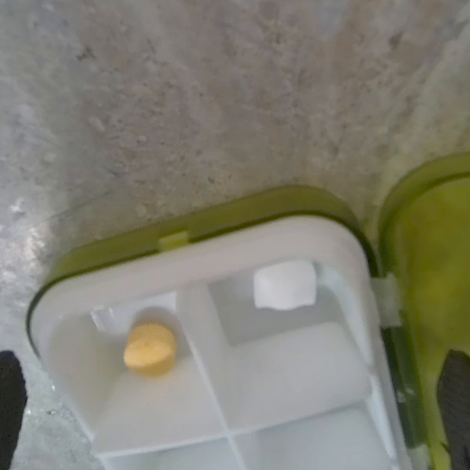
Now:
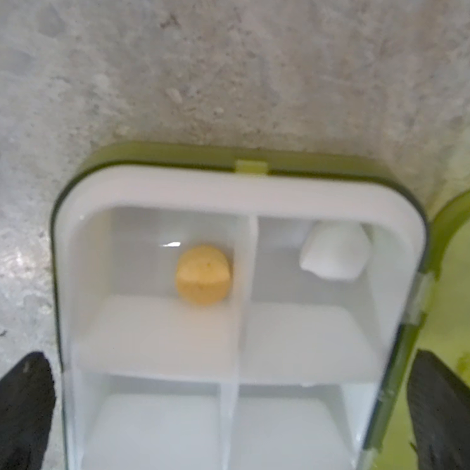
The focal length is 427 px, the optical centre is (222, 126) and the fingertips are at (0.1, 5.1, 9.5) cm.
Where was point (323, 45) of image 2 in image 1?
[240, 75]
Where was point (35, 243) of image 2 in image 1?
out of view
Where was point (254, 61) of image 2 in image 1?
[172, 91]
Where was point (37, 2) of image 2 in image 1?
out of view
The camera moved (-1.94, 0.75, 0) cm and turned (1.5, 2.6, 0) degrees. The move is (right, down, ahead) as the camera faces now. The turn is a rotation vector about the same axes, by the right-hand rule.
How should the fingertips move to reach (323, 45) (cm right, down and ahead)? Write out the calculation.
Match in image 1: (240, 75)
Lens distortion: small
With the camera's turn undone = (240, 75) rotated by (-1.5, -2.6, 0) degrees = (221, 86)
Shift in x = 221 − 323 = -102 px
Pixels from centre = 221 − 222 = -1 px
Depth = (focal length × move right − pixels from centre × move ahead) ÷ shift = (427 × (-1.94) − (-1) × 0) ÷ (-102) = (-828.38 − 0) ÷ (-102) = -828.38 ÷ (-102) = 8.1 cm
Right of the camera = (x − centre x) × depth ÷ focal length = (323 − 222) × 8.1 ÷ 427 = 1.9 cm
Down from the camera = (y − centre y) × depth ÷ focal length = (45 − 126) × 8.1 ÷ 427 = -1.5 cm
Offset = (right, down, depth) − fingertips = (1.9, -1.5, 8.1) − (0.1, 5.1, 9.5) = (1.8, -6.6, -1.4) cm
Between the fingers? no
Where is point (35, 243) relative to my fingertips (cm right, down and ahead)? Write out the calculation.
Match in image 1: out of view, so can't triangulate
Depth ≈ 9.5 cm
Right of the camera ≈ -4.2 cm
Down from the camera ≈ 2.4 cm
Offset = (right, down, depth) − fingertips = (-4.2, 2.4, 9.5) − (0.1, 5.1, 9.5) = (-4.3, -2.7, 0.0) cm
Between the fingers? no
